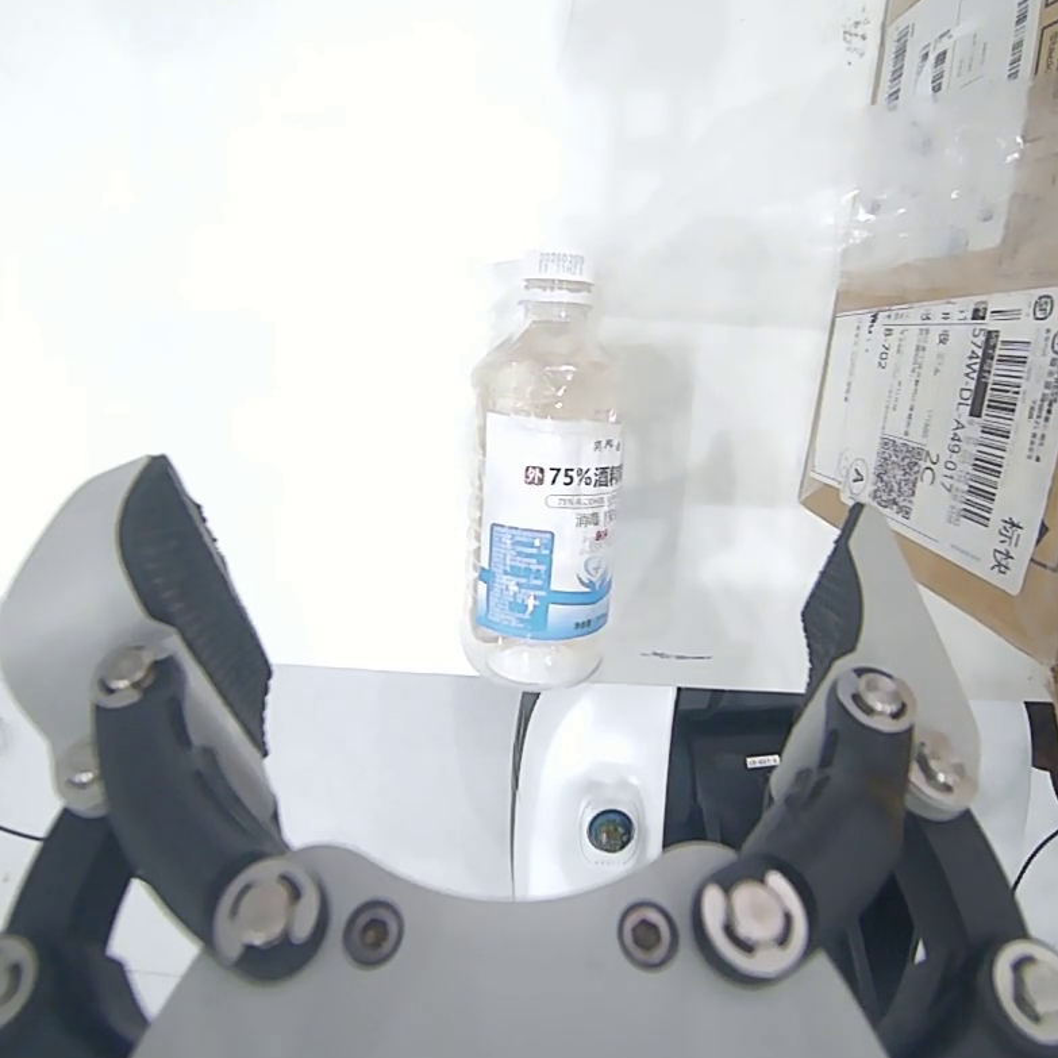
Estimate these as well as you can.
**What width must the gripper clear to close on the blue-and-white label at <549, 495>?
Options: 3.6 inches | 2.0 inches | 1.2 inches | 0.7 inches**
2.0 inches

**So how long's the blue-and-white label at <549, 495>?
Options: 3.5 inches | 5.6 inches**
3.5 inches

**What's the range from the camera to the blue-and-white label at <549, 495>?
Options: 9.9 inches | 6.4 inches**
9.9 inches

